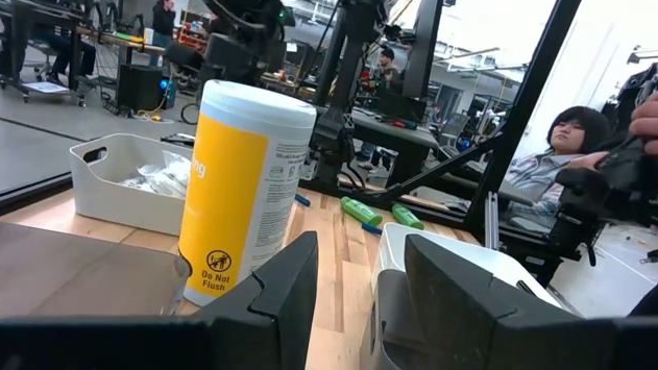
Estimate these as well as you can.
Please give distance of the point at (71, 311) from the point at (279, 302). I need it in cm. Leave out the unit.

28.3

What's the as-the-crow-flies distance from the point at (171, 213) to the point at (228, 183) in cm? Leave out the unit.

16.7

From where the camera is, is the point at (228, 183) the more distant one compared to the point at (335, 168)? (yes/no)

no

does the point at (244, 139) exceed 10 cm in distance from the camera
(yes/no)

yes

